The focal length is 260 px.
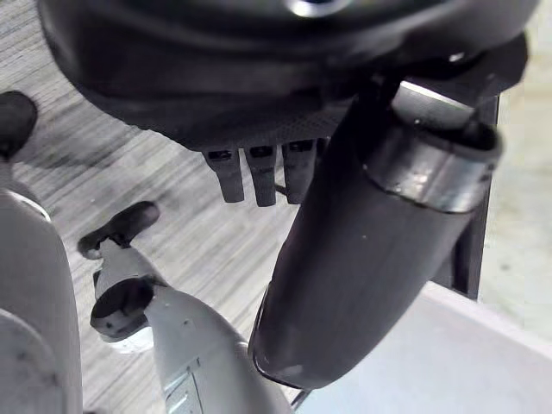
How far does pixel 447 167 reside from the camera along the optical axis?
4.2 cm

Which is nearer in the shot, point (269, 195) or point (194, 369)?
point (269, 195)

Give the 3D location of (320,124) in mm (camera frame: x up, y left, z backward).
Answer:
(28, -9, -75)

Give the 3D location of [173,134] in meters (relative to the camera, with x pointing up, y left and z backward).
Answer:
(0.023, 0.032, -0.072)

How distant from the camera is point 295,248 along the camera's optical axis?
0.197ft

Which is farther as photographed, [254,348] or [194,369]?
[194,369]

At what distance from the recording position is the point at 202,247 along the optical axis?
76.8cm

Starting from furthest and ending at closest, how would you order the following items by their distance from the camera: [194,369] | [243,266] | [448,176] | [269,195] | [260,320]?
1. [243,266]
2. [194,369]
3. [269,195]
4. [260,320]
5. [448,176]

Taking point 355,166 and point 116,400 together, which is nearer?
point 355,166

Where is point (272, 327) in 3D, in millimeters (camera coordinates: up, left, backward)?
(-29, 4, -70)

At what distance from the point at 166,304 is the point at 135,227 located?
0.35 metres

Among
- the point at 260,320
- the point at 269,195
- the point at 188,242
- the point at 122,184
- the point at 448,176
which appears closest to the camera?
the point at 448,176

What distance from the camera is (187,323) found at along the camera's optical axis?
11.87 inches

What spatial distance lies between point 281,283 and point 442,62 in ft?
0.18

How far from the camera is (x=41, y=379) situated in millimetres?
133

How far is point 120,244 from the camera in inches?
21.77

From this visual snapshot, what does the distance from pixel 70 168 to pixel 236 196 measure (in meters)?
0.54

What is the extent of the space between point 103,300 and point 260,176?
13.31 inches

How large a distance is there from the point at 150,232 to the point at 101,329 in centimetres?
35.0

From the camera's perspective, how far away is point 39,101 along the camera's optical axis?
1.524ft

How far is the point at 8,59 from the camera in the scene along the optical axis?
42.2 cm

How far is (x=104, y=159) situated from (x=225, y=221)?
0.33 meters

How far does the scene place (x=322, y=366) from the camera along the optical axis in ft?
0.22
